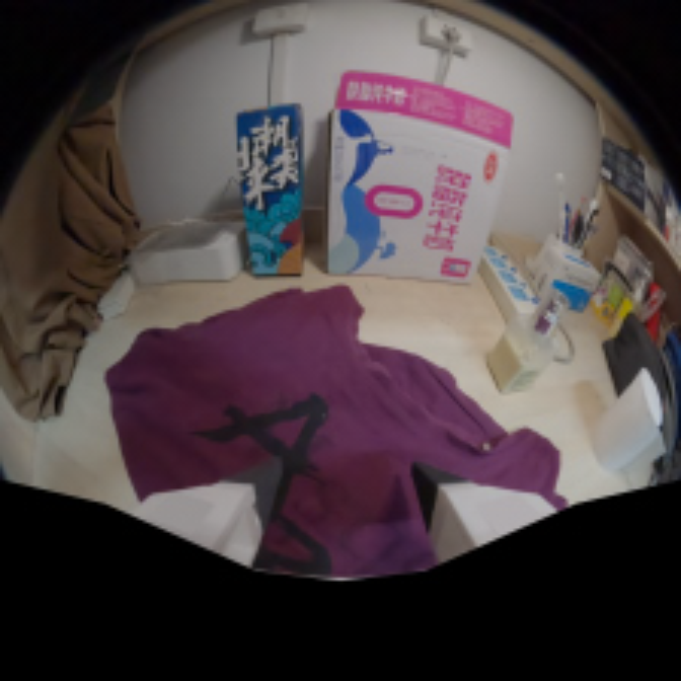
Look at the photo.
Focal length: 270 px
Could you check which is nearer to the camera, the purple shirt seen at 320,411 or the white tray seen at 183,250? The purple shirt.
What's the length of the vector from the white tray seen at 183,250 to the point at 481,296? 434mm.
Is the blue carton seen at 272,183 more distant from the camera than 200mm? Yes.
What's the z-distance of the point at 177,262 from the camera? 321mm.
